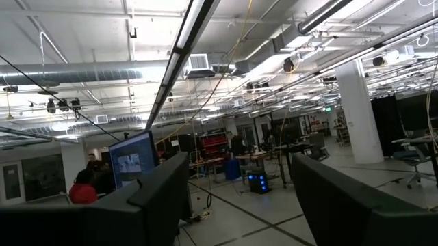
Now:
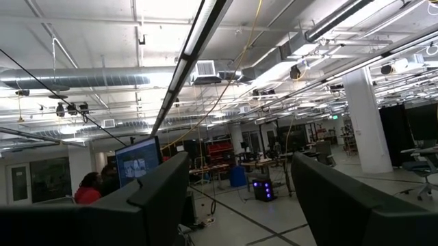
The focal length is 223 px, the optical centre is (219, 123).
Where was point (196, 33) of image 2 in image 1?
[188, 26]
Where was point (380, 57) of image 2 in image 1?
[372, 48]
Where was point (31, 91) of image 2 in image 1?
[19, 87]
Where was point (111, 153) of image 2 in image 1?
[104, 149]
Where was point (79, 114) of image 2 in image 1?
[70, 110]
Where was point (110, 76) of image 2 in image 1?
[102, 71]
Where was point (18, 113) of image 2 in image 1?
[6, 110]
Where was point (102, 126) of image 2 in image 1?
[95, 122]
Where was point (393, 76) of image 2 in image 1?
[385, 67]
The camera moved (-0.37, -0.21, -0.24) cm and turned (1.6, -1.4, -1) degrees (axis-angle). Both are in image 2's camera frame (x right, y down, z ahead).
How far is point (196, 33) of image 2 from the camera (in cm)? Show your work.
Same point in image 1: (188, 26)
Lens distortion: small
With the camera's turn undone = (188, 26) rotated by (-1.6, 1.4, 1) degrees = (195, 33)
Parallax in x = 195 - 196 = -1 px, too small to triangulate
Depth by eye ~ 180.5 cm
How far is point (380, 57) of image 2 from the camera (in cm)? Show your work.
Same point in image 1: (372, 48)
Lens distortion: small
With the camera's turn undone = (372, 48) rotated by (-1.6, 1.4, 1) degrees = (380, 56)
Parallax in y = 56 - 57 = -1 px, too small to triangulate
Depth by eye ~ 404.6 cm
